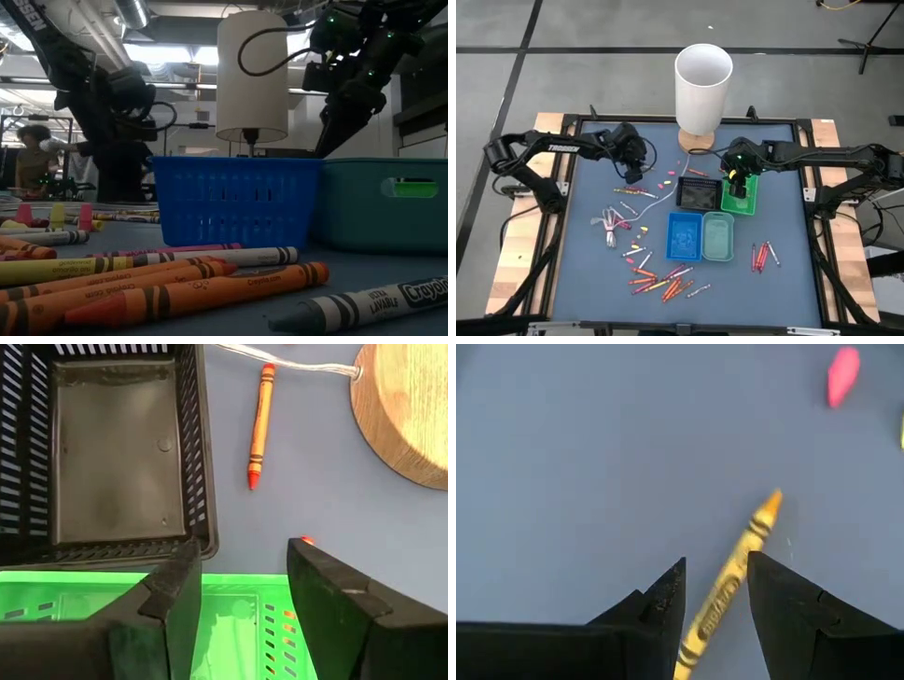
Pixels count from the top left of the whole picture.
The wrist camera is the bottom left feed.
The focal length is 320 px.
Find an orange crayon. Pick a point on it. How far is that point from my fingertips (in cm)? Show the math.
Where the fingertips would meet: at (243, 559), depth ≈ 10.9 cm
Orange crayon: at (260, 422), depth ≈ 22.0 cm
Forward = object depth - fingertip depth = 22.0 - 10.9 = 11.1 cm
Right of the fingertips ≈ 2.3 cm
Down from the fingertips ≈ -7.5 cm
Total distance = sqrt(forward^2 + right^2 + down^2) = sqrt(11.1^2 + 2.3^2 + (-7.5)^2) = 13.6 cm
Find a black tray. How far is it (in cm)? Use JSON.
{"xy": [97, 446], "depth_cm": 21.3}
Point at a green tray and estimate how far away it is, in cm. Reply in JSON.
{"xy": [234, 609], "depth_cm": 20.1}
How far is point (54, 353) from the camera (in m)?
0.214
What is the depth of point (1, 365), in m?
0.173
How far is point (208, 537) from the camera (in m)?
0.162
